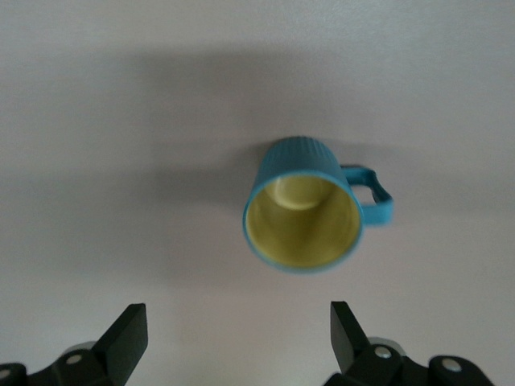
(1) Which of the image's two halves, left or right, should you print if you want the handle at (380, 213) out of the print?
a) left
b) right
Solution: a) left
(2) If you stood opposite the camera facing the lens, which side is the handle at (380, 213) on, left or right?
a) right
b) left
Solution: b) left
(3) Which way should the gripper move sideways to back away from the cup at (304, 217), right or left, from the camera's view?
a) right
b) left
Solution: b) left
